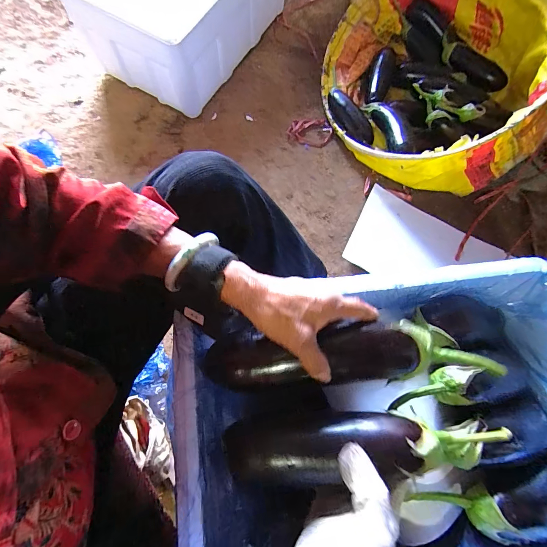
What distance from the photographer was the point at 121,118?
2.895 feet

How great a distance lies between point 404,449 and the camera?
0.907ft

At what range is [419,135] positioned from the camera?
916mm

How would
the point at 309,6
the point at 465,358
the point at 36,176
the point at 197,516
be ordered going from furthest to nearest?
1. the point at 309,6
2. the point at 465,358
3. the point at 197,516
4. the point at 36,176

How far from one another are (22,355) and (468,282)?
20.16 inches

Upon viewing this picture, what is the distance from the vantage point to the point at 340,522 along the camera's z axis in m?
0.261

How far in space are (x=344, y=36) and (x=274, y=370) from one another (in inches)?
41.69

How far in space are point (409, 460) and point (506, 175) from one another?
2.934 feet

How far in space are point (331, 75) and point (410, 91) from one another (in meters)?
0.256

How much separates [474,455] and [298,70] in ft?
3.592

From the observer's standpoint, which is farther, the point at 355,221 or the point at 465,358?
the point at 355,221

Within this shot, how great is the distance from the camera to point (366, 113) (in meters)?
0.888

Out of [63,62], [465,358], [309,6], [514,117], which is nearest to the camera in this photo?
[465,358]

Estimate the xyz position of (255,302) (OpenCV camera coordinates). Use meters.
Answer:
(-0.015, 0.026, 0.274)

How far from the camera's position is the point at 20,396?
0.853 ft

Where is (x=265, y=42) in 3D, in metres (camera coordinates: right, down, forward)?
(-0.026, -0.760, 1.036)

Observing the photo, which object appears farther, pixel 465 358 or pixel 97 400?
pixel 465 358

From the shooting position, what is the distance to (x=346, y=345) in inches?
12.85

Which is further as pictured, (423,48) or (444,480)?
(423,48)

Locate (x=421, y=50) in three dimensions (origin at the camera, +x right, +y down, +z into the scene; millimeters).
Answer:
(475, -714, 1006)

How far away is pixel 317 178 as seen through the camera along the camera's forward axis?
845 mm

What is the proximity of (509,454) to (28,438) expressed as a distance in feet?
1.579

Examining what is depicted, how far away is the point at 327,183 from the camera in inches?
33.27
